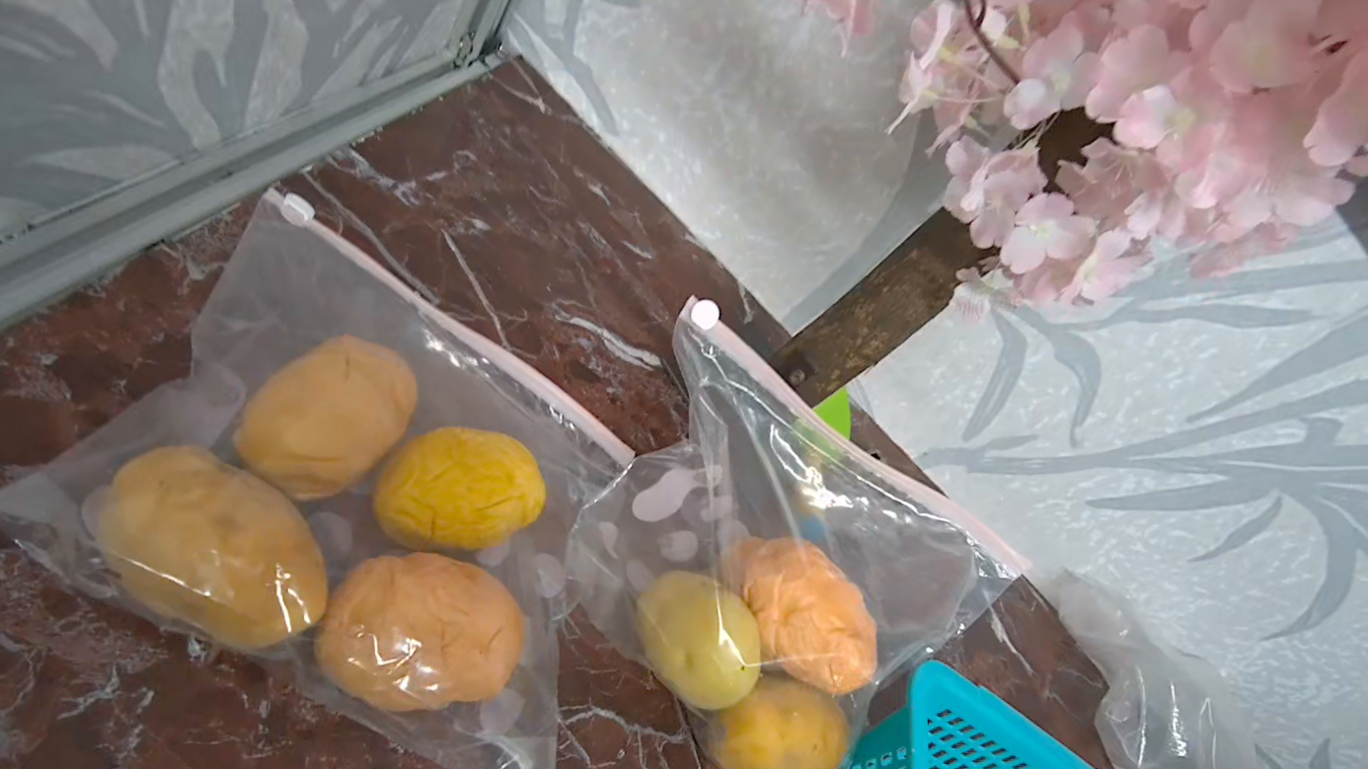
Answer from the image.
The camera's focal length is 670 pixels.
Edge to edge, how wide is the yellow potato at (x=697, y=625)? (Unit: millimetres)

72 millimetres wide.

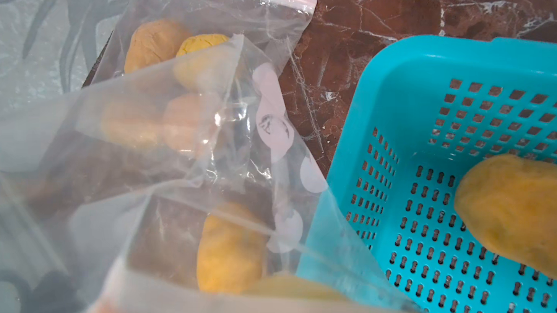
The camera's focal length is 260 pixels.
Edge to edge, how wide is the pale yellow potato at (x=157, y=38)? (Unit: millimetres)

47 millimetres wide.

